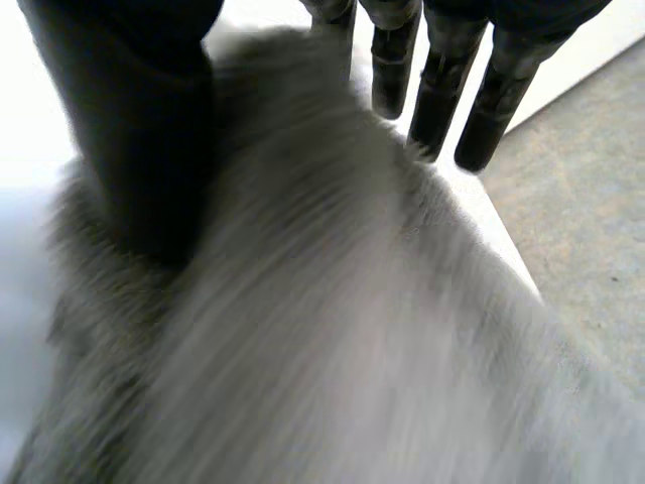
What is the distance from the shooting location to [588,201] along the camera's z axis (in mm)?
640

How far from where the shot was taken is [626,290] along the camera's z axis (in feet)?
1.81

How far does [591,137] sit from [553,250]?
21.3 centimetres

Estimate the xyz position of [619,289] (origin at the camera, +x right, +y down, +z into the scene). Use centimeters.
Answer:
(42.7, 7.3, 55.9)

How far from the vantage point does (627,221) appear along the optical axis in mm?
586

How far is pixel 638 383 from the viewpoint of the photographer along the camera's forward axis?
0.51 meters

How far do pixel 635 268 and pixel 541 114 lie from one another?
0.36 m

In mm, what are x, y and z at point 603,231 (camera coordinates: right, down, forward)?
(437, -11, 605)

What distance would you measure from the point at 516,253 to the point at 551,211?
97 mm

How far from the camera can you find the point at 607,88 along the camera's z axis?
69.4 cm

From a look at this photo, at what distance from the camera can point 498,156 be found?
2.640 feet

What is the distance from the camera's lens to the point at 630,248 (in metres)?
0.57

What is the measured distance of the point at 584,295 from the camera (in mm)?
590

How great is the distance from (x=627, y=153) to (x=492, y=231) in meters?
0.24

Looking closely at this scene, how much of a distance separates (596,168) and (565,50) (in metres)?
0.21

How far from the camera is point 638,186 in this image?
595mm

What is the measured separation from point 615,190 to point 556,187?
0.289 feet

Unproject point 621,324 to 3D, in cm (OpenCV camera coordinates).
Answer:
(41.7, 11.8, 54.2)
